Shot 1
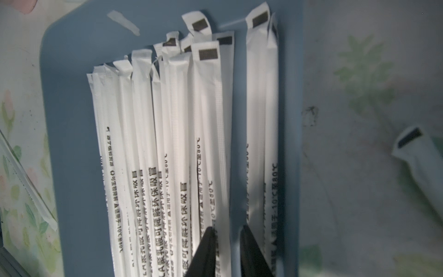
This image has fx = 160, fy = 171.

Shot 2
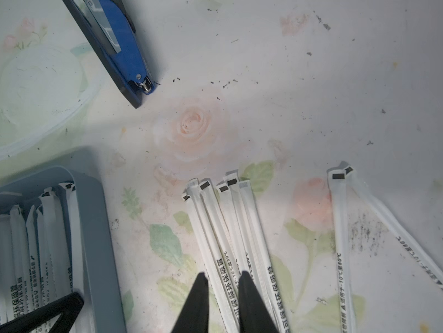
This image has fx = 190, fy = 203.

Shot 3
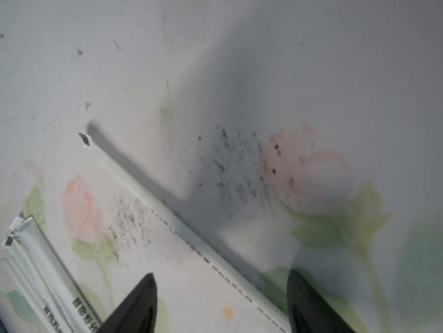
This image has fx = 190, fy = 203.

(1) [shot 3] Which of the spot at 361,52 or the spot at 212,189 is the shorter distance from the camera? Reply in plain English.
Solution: Looking at the spot at 361,52 and the spot at 212,189, the camera sits closer to the spot at 361,52.
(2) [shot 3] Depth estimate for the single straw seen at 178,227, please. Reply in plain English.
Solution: The z-distance from the camera to the single straw seen at 178,227 is 4.5 inches.
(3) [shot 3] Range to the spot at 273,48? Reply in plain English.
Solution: The distance from the camera to the spot at 273,48 is 3.4 inches.
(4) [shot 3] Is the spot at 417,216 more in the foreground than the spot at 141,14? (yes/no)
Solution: Yes
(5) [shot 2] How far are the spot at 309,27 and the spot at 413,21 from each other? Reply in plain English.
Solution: The 3D distance between the spot at 309,27 and the spot at 413,21 comes to 3.9 inches.
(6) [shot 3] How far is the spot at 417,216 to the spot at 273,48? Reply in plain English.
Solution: The 3D distance between the spot at 417,216 and the spot at 273,48 comes to 3.5 inches.
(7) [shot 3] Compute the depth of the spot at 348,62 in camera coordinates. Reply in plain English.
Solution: Measured from the camera, the spot at 348,62 is 3.1 inches away.
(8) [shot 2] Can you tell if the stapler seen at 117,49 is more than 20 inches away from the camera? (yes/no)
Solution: No
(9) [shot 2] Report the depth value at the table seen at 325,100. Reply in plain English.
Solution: Relative to the camera, the table seen at 325,100 sits at a depth of 7.9 inches.
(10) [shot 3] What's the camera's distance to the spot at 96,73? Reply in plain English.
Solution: The spot at 96,73 appears at a camera distance of 4.8 inches.
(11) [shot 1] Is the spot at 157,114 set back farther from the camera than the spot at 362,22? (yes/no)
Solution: Yes
